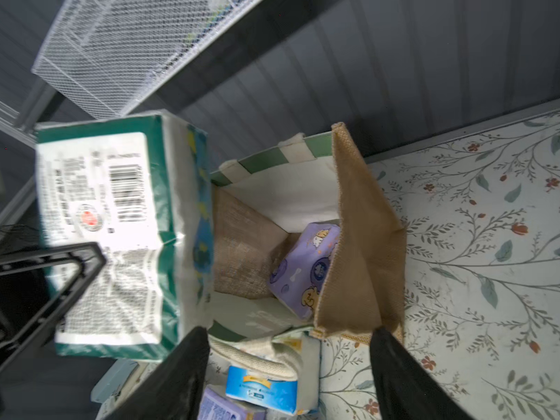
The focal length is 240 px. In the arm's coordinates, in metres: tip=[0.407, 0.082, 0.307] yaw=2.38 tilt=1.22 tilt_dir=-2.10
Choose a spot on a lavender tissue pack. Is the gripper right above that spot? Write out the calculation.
Lavender tissue pack: at (298, 277)
Going straight down, the gripper lands at: (421, 391)
Offset right in the picture ≈ -0.112 m
Offset up in the picture ≈ 0.125 m
Picture right, in the arm's axes = (cos(yaw), sin(yaw)) = (cos(2.38), sin(2.38)) = (-0.724, 0.690)
Picture up, in the arm's axes = (-sin(yaw), cos(yaw)) = (-0.690, -0.724)
Move = offset right × picture right + offset up × picture up = -0.112 × (-0.724, 0.690) + 0.125 × (-0.690, -0.724) = (-0.005, -0.168) m
New position = tip + move = (0.407, 0.082) + (-0.005, -0.168) = (0.402, -0.086) m
Distance to move = √((-0.005)² + (-0.168)²) = 0.168 m
Lined up (within 0.02 m)? 0.168 ≥ 0.02, so no
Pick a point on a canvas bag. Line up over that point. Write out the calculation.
Canvas bag: at (305, 182)
Going straight down, the gripper lands at: (421, 391)
Offset right in the picture ≈ -0.054 m
Offset up in the picture ≈ 0.215 m
Picture right, in the arm's axes = (cos(yaw), sin(yaw)) = (cos(2.38), sin(2.38)) = (-0.724, 0.690)
Picture up, in the arm's axes = (-sin(yaw), cos(yaw)) = (-0.690, -0.724)
Move = offset right × picture right + offset up × picture up = -0.054 × (-0.724, 0.690) + 0.215 × (-0.690, -0.724) = (-0.109, -0.193) m
New position = tip + move = (0.407, 0.082) + (-0.109, -0.193) = (0.298, -0.111) m
Distance to move = √((-0.109)² + (-0.193)²) = 0.222 m
Lined up before the move (within 0.02 m)? 0.222 ≥ 0.02, so no
